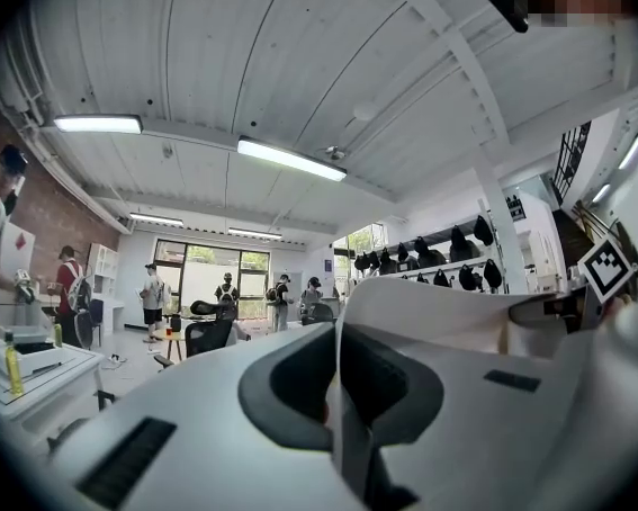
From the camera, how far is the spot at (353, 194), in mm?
It's 2708mm away.
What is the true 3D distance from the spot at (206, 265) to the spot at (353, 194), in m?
Somewhere around 3.798m.
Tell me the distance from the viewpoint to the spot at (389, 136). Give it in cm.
Around 153.1cm.
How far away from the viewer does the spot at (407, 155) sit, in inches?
Around 70.5in.
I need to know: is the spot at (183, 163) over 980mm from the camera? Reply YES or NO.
YES
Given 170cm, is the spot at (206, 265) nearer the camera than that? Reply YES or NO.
NO
